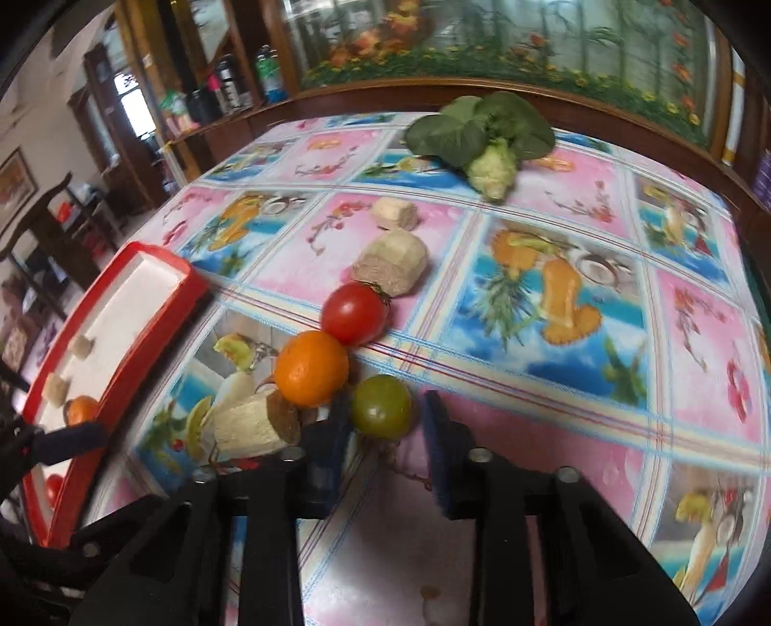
From this photo, how wide is the green tomato near x=382, y=406? Reply in plain English.

Approximately 0.026 m.

The red tomato near x=355, y=313 or the green tomato near x=382, y=406: which one is nearer the camera? Reply in plain English.

Pretty sure it's the green tomato.

What's the range from the camera to the leafy green vegetable near x=482, y=135? Reply in plain English.

0.190 m from the camera.

